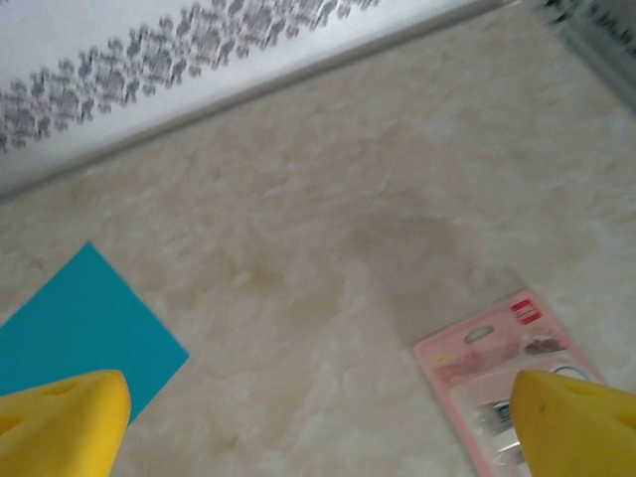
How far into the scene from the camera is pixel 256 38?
1.408ft

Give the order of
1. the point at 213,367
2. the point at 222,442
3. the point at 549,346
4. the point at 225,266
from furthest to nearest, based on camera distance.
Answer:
the point at 225,266 > the point at 213,367 > the point at 222,442 > the point at 549,346

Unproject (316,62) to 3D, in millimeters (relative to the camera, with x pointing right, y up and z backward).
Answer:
(-2, 216, -464)

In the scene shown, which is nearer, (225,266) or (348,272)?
(348,272)

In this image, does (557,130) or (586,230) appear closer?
(586,230)

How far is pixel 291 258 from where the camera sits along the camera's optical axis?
346 mm

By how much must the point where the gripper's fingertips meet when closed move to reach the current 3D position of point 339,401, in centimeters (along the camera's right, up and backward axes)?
(1.5, -7.9, -18.6)

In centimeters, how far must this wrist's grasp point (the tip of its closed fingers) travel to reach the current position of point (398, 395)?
19.9

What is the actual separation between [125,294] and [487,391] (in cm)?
32.4

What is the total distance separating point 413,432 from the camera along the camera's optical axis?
0.847 ft

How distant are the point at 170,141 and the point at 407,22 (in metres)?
0.312

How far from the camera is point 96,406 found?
8.2 cm

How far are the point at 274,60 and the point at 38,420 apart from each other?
0.457 m

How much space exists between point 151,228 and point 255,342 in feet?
0.592

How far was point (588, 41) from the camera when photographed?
394mm

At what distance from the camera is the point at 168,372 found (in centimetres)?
32.5

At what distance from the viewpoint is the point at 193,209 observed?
0.404 metres

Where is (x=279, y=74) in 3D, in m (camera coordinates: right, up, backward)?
(-0.046, 0.203, -0.469)

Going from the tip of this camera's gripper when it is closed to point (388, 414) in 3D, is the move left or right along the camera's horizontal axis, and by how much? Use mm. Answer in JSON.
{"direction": "right", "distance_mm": 47}

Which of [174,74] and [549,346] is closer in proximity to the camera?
[549,346]

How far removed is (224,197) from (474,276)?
0.819ft

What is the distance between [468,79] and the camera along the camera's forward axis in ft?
1.279

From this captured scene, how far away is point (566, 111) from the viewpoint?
34.3 centimetres

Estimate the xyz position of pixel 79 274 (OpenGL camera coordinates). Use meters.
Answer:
(-0.248, -0.033, -0.403)

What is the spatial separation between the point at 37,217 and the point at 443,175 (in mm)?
467

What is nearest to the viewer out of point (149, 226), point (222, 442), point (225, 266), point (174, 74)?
point (222, 442)

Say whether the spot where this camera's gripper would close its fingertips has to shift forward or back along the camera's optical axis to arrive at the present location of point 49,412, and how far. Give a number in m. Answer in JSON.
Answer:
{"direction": "back", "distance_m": 0.023}
